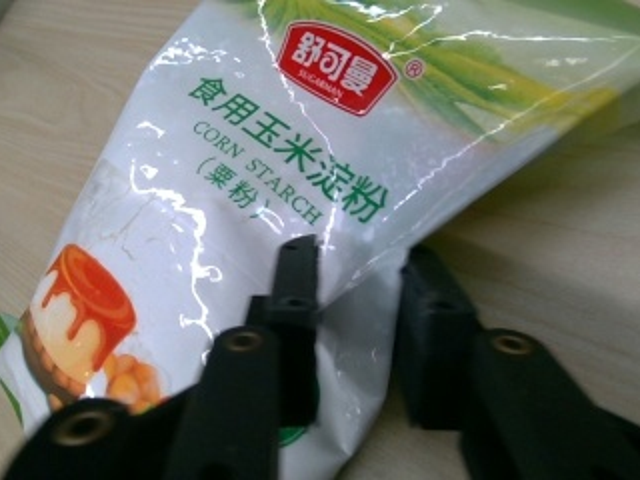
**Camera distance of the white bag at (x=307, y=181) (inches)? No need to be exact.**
4 in.

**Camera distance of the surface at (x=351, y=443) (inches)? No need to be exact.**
4 in.

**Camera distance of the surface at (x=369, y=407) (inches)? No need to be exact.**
4 in.

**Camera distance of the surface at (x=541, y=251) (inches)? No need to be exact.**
5 in.

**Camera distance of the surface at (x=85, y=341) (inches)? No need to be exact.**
4 in.

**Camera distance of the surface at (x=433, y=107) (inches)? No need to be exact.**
4 in.

